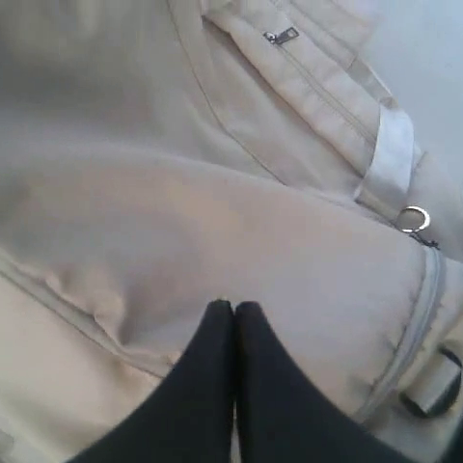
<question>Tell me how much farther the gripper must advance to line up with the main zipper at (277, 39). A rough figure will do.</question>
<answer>0.34 m.</answer>
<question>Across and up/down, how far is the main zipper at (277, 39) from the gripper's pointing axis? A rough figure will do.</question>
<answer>Right by 0.04 m, then up by 0.07 m.</answer>
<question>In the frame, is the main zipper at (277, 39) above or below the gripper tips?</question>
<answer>Above.</answer>
